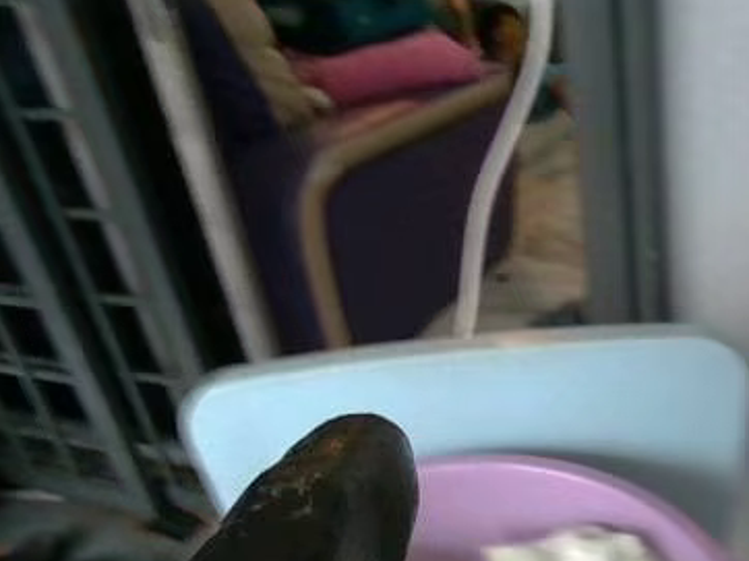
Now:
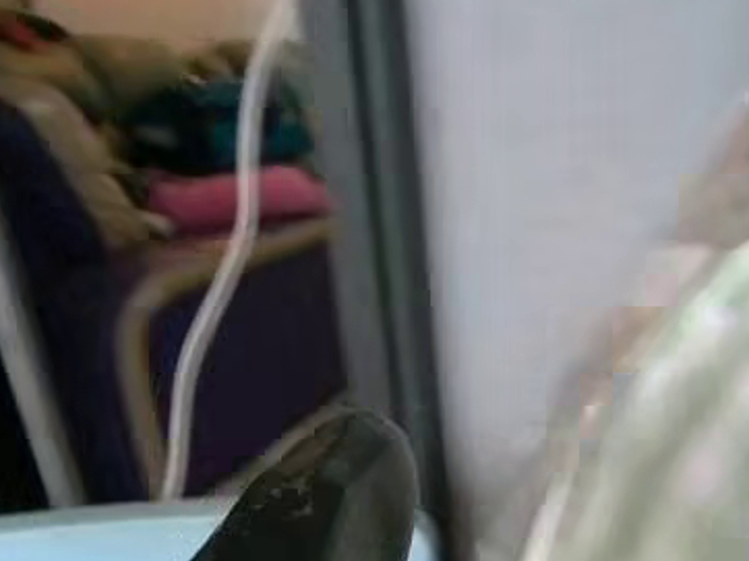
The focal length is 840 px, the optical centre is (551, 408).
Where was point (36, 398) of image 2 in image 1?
[238, 271]
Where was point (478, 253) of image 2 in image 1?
[719, 87]
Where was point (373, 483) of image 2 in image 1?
on the gripper
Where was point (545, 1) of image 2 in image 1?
out of view
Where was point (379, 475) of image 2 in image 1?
on the gripper
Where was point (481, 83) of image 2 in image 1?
out of view
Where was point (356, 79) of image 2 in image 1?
out of view
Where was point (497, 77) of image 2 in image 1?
out of view
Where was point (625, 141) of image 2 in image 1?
out of view
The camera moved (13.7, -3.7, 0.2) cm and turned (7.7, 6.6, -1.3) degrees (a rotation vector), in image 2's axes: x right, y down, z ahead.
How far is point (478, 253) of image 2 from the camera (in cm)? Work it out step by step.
Match in image 1: (719, 87)
Lens distortion: small
Corrected for the turn = (719, 87) rotated by (-7.7, -6.6, 1.3) degrees = (621, 217)
Shift in x = 621 - 478 = 143 px
Pixels from centre = 621 - 551 = 70 px
Depth = (focal length × move right - pixels from centre × move ahead) / shift = (840 × 13.7 - 70 × 0.2) / 143 = (11508 - 14) / 143 = 11494 / 143 = 80.4 cm
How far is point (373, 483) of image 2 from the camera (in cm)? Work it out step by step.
Match in image 1: it moves with the camera, so can't triangulate
Depth by eye ≈ 8.6 cm
